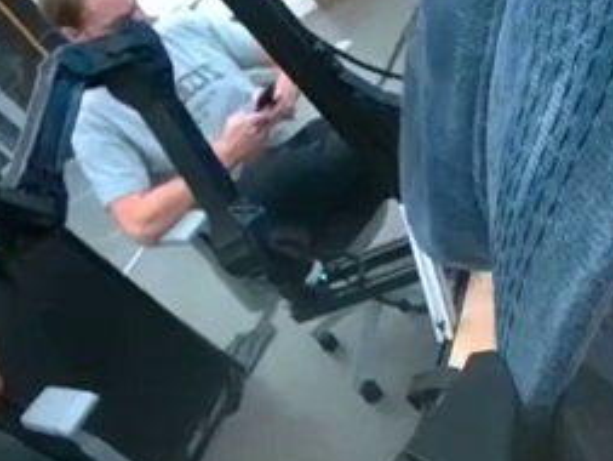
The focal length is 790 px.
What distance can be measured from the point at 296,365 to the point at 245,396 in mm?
242

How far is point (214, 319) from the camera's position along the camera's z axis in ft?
10.307

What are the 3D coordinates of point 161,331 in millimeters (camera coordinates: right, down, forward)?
(-481, 348, 2809)

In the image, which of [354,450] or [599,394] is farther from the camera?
[354,450]

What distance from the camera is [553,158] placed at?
93 mm

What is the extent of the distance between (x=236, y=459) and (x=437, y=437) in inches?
103.07

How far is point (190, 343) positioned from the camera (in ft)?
9.452

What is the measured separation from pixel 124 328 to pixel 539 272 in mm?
2697

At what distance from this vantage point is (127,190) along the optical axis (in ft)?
6.767

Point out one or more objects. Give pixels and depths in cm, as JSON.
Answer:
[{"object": "denim hat", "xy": [543, 338], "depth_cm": 9.0}, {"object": "person", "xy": [216, 86], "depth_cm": 218.2}]

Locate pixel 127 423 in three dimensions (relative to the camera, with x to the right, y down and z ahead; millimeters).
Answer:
(-542, 603, 2557)

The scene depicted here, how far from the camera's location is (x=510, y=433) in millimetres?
76

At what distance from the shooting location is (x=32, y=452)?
1.868 metres

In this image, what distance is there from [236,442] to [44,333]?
2.261 feet

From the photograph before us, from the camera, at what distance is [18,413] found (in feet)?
6.253

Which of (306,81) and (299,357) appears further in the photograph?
(299,357)

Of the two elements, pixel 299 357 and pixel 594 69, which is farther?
pixel 299 357

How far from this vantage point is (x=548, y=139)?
0.094 m
